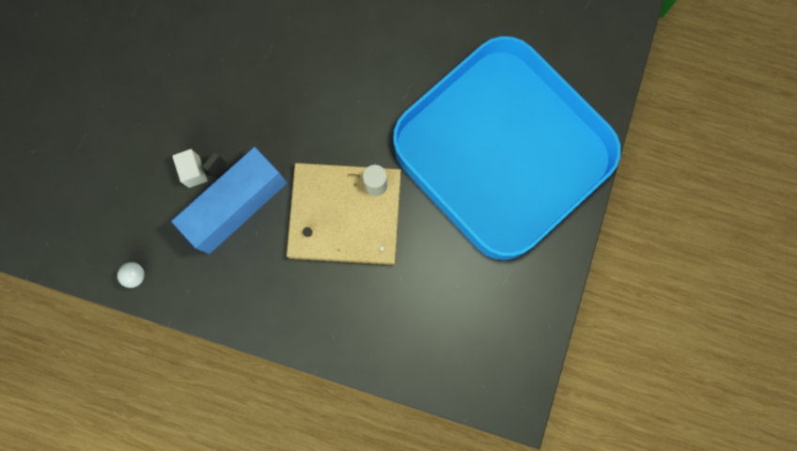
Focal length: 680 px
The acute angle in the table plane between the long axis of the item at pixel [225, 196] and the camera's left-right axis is 44°.
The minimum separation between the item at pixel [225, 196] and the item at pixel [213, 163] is 3.3 centimeters.
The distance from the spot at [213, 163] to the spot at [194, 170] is 3.4 centimeters.
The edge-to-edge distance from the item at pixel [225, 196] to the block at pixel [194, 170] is 3.7 centimeters.
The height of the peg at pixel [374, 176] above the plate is 6.4 centimeters.
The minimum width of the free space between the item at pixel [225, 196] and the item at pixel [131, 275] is 9.0 centimeters.
